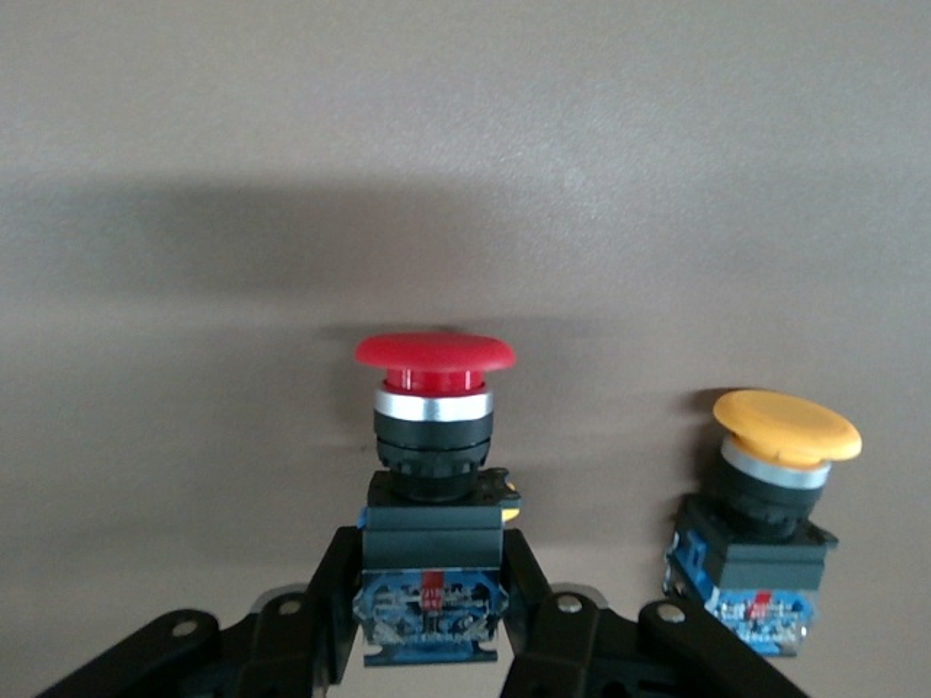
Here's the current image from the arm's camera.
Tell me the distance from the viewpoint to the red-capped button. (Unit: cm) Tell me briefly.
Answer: 13.3 centimetres.
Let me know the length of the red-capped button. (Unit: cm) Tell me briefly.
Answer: About 3.7 centimetres, I think.
